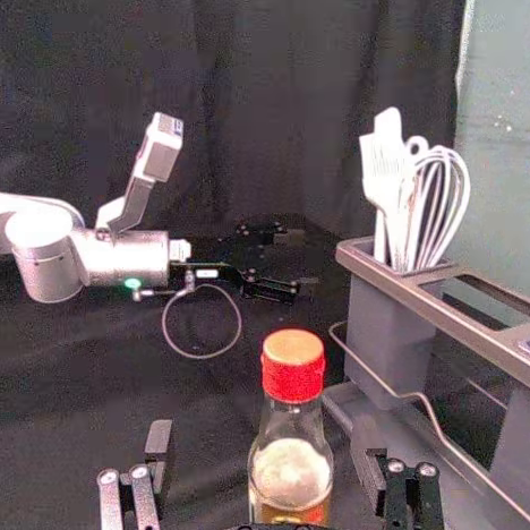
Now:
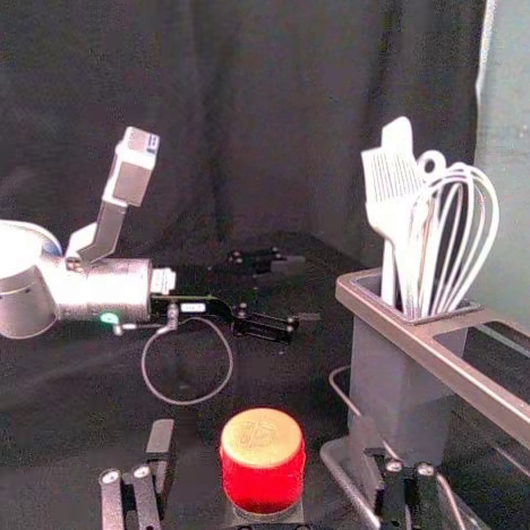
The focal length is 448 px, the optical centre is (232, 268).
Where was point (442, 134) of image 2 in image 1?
[424, 121]
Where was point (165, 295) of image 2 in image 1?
[183, 262]
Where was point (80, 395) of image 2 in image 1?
[103, 356]
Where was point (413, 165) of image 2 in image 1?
[402, 148]
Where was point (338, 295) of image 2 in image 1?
[338, 258]
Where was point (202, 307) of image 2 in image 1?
[214, 273]
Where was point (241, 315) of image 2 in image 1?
[251, 279]
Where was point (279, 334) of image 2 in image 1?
[283, 296]
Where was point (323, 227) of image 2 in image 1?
[313, 209]
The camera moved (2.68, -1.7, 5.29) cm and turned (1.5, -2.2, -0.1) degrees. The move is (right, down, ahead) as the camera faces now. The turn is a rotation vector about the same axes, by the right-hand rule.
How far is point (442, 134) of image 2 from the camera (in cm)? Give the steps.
Match in image 1: (424, 121)
Lens distortion: small
With the camera's turn undone = (424, 121) rotated by (-1.5, 2.2, 0.1) degrees = (443, 132)
Disparity in y = 132 - 134 = -2 px, too small to triangulate
Depth ≈ 81.5 cm
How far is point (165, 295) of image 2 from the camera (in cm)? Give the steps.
Match in image 1: (183, 262)
Lens distortion: small
With the camera's turn undone = (183, 262) rotated by (-1.5, 2.2, 0.1) degrees = (200, 274)
Disparity in x = 200 - 165 = 35 px
Pixels from centre = 200 - 232 = -32 px
Depth = (focal length * move right - pixels from centre * move ahead) / disparity = (448 * 2.68 - (-32) * 5.29) / 35 = (1200.64 - (-169.28)) / 35 = 1369.92 / 35 = 39.1 cm
